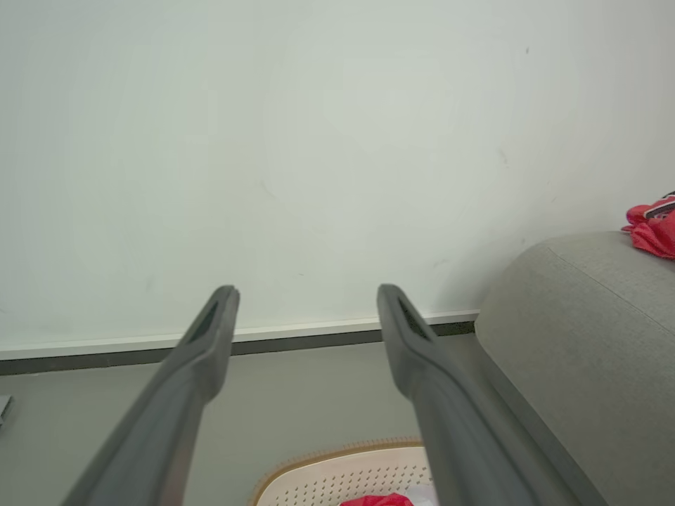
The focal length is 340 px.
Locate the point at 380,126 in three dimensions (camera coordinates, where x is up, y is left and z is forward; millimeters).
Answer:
(202, -68, 566)

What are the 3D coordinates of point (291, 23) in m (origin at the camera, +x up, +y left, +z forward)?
(0.305, 0.061, 0.459)

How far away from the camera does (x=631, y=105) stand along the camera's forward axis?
0.68 m

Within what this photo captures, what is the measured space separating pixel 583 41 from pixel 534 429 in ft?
2.11

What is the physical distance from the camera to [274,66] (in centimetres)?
47.8

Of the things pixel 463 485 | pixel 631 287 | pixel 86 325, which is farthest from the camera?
pixel 86 325

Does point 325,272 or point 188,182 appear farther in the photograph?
point 325,272

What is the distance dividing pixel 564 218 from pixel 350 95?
1.830ft

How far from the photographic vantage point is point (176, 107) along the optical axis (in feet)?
1.52

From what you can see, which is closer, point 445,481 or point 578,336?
point 445,481

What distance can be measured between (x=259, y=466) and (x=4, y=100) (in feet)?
2.09

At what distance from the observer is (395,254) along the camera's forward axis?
2.316 feet

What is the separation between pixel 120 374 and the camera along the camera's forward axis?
0.62 m

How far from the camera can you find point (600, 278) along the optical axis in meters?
0.53

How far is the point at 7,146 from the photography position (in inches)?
16.42

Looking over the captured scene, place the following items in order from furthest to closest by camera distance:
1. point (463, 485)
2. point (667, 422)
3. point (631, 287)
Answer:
point (631, 287) > point (667, 422) > point (463, 485)

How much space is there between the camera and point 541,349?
1.857 ft

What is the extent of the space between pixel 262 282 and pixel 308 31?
0.41 m

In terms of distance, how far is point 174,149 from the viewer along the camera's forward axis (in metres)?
0.49

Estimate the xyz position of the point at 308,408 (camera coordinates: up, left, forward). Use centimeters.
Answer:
(-29.4, 5.4, 63.2)

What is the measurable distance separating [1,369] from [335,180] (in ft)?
2.35

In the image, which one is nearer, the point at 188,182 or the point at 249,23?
the point at 249,23

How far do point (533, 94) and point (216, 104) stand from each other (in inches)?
20.47
